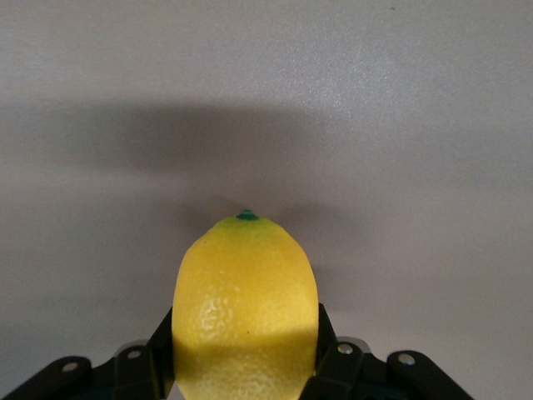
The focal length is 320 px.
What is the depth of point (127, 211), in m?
0.165
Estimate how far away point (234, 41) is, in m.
0.143
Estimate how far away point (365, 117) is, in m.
0.153
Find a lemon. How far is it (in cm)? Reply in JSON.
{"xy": [245, 312], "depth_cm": 11.2}
